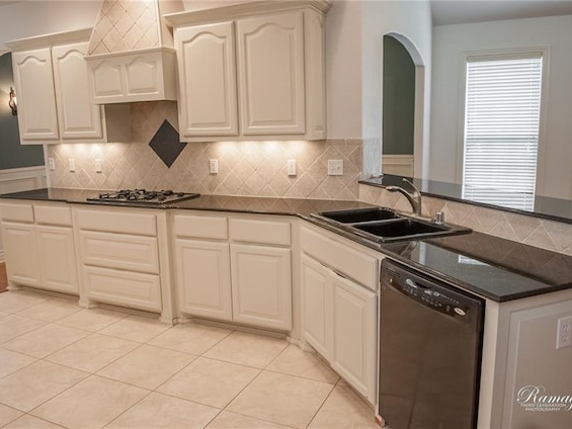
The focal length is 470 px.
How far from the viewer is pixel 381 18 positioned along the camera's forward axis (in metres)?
3.47

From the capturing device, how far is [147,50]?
3.51 m

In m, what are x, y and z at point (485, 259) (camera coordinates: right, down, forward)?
(0.82, 0.19, 1.92)

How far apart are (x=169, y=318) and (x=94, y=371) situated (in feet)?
2.57

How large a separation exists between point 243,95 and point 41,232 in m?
2.27

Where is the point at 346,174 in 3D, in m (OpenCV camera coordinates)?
(0.45, -0.29, 3.44)

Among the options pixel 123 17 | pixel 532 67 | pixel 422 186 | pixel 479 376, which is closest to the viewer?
pixel 479 376

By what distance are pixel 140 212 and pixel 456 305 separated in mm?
2617

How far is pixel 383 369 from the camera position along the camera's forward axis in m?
2.21

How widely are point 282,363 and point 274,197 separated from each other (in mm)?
1304

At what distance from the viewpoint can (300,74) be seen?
3197mm

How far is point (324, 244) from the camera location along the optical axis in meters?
2.70

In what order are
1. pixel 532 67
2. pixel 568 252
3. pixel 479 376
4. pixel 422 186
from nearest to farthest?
pixel 479 376
pixel 568 252
pixel 422 186
pixel 532 67

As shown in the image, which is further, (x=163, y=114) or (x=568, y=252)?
(x=163, y=114)

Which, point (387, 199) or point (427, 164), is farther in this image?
point (427, 164)

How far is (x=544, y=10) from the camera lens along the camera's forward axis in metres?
4.89

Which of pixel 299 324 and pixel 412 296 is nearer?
pixel 412 296

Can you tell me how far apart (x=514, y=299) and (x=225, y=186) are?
2740 millimetres

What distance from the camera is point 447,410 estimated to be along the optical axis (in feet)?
5.77

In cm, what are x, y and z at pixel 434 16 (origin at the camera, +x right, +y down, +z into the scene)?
(161, -214, 506)

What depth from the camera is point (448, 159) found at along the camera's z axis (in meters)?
5.60

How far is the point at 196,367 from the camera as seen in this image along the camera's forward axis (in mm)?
2971

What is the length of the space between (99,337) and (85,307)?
0.69 m
